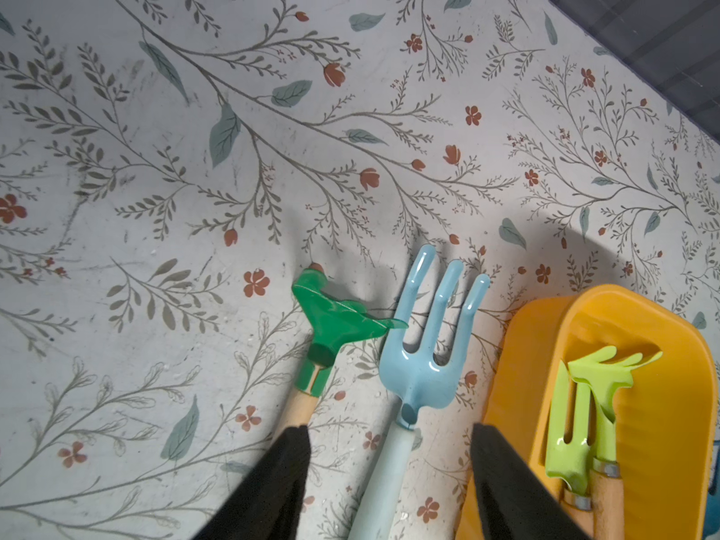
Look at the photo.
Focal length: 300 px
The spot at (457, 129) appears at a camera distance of 244 mm.
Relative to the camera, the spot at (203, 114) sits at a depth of 202 mm.
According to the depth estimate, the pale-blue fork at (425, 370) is 218 mm from the camera.
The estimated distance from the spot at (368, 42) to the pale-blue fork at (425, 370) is 234 mm.
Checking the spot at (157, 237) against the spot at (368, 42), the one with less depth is the spot at (157, 237).
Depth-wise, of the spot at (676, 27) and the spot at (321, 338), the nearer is the spot at (321, 338).
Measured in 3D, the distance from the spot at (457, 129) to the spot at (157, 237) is 227 mm.
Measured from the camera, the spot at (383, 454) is 203 mm away.
